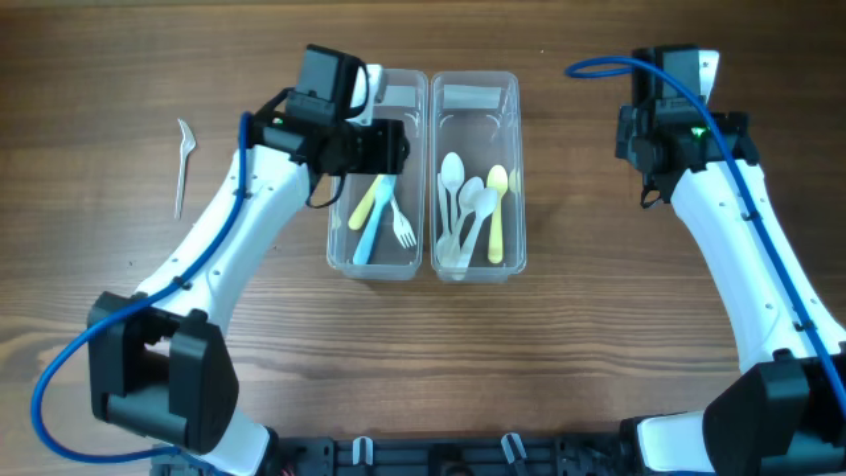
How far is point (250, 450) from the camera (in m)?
0.65
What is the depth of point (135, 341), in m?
0.47
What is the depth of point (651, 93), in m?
0.60
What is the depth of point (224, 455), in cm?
58.0
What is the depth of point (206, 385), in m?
0.43
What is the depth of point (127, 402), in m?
0.45
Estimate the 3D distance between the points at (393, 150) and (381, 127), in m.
0.03
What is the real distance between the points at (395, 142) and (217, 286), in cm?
33.8
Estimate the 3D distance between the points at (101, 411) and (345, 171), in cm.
38.2
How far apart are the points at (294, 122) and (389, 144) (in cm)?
17.0
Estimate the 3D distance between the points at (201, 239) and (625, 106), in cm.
52.0
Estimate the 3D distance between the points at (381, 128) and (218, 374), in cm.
36.6
